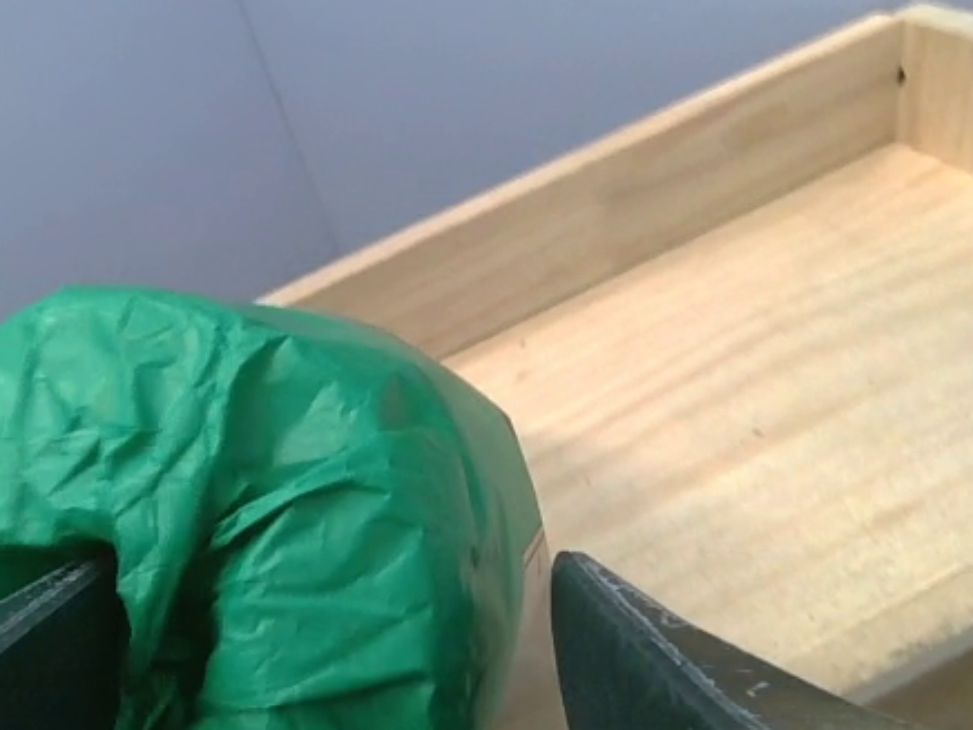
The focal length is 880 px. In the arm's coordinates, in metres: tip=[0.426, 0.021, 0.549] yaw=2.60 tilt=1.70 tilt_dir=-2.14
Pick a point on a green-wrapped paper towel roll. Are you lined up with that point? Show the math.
Green-wrapped paper towel roll: pixel (309, 501)
Spot straight below the gripper: (343, 564)
Gap right in the image: about 0.002 m
Gap up in the image: about -0.009 m, after correcting for the viewing angle (in raw pixels, the point is above the landing spot)
Image right, in the arm's axes = (cos(yaw), sin(yaw)) = (cos(2.60), sin(2.60)) = (-0.857, 0.516)
Image up, in the arm's axes = (-sin(yaw), cos(yaw)) = (-0.516, -0.857)
Move = gap right * image right + gap up * image up = 0.002 * (-0.857, 0.516) + (-0.009) * (-0.516, -0.857) = (0.003, 0.009) m
New position = tip + move = (0.426, 0.021) + (0.003, 0.009) = (0.429, 0.030) m
Distance to move = sqrt(0.003^2 + 0.009^2) = 0.009 m
Lined up (within 0.02 m)? 0.009 < 0.02, so yes
